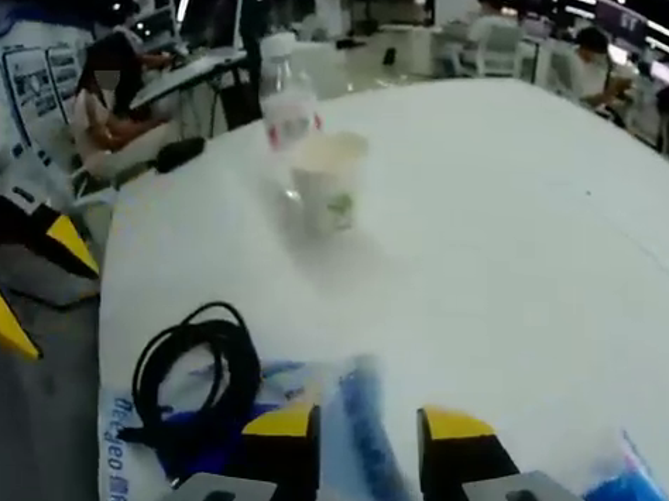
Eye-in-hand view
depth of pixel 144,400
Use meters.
0.162 metres
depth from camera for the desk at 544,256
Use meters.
0.229 metres
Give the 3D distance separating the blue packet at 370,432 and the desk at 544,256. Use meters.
0.218 metres
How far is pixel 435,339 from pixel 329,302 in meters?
0.083 metres
